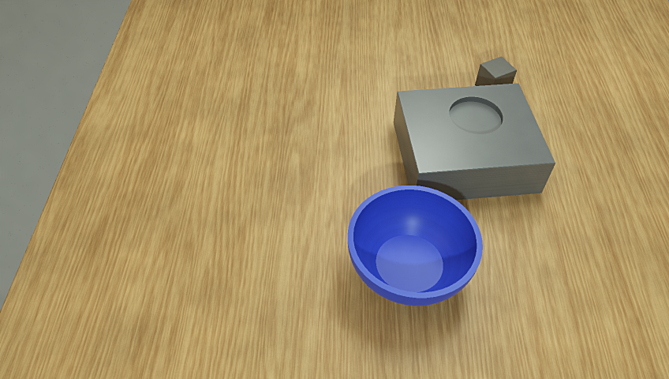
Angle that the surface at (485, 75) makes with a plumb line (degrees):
1 degree
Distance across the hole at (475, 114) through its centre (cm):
5 centimeters
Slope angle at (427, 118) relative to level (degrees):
0 degrees
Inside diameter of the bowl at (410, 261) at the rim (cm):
9 centimeters
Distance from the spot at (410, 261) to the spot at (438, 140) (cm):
11 centimeters
